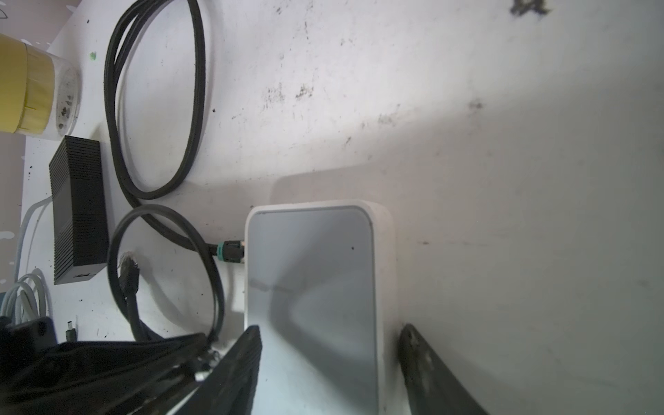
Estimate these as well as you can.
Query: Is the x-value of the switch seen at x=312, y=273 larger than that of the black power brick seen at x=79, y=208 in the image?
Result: Yes
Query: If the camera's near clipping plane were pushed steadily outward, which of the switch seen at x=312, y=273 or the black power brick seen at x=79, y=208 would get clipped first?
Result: The switch
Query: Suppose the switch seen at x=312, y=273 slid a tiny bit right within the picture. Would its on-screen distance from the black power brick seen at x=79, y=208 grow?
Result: Yes
